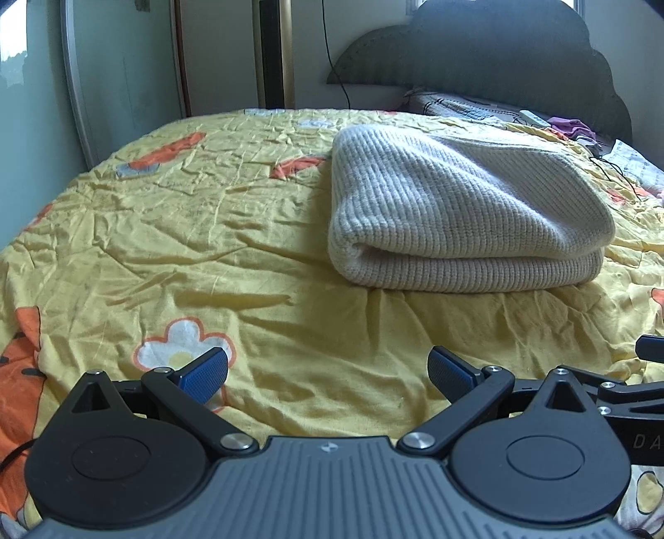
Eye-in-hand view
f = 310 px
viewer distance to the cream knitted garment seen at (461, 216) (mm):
187
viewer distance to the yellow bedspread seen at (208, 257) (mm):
239
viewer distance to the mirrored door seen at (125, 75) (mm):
797
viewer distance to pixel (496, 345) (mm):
172
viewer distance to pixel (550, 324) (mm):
185
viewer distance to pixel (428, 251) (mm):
190
